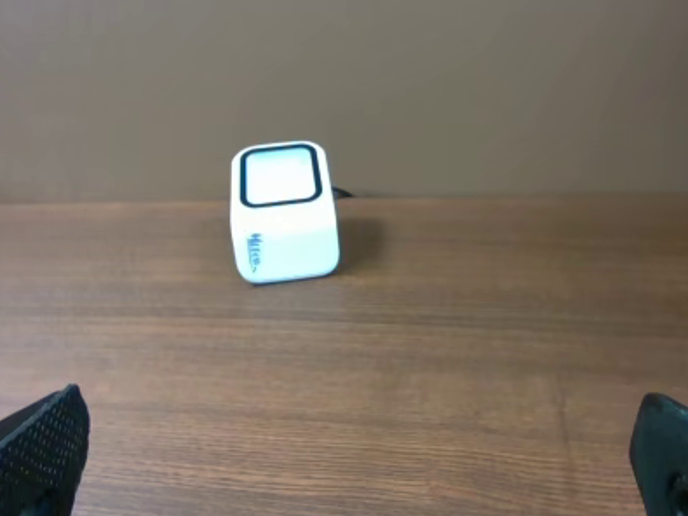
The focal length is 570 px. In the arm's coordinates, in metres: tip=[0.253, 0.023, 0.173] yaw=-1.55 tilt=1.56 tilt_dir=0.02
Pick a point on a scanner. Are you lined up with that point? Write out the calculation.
Scanner: pixel (281, 211)
Where the gripper would land if lowered vertically: below the picture
Offset right in the picture ~ -0.078 m
Offset up in the picture ~ 0.366 m
Picture right, in the arm's axes = (cos(yaw), sin(yaw)) = (cos(-1.55), sin(-1.55)) = (0.021, -1.000)
Picture up, in the arm's axes = (-sin(yaw), cos(yaw)) = (1.000, 0.021)
Move = offset right * picture right + offset up * picture up = -0.078 * (0.021, -1.000) + 0.366 * (1.000, 0.021) = (0.364, 0.086) m
New position = tip + move = (0.253, 0.023) + (0.364, 0.086) = (0.617, 0.109) m
Length of the move = sqrt(0.364**2 + 0.086**2) = 0.374 m
Lined up (within 0.02 m)? 0.374 >= 0.02, so no
